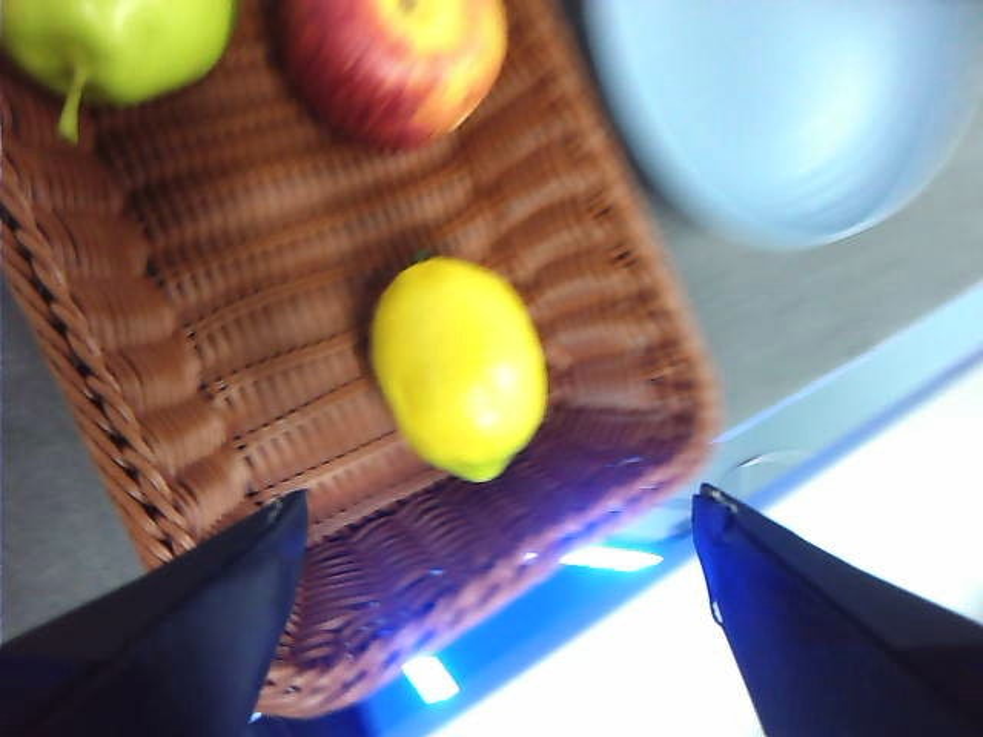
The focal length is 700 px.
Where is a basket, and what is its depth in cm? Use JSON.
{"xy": [248, 307], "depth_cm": 25.3}
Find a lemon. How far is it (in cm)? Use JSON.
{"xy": [458, 367], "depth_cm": 22.6}
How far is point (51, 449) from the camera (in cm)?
23.0
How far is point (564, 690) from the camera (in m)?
0.296
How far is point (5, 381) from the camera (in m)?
0.226
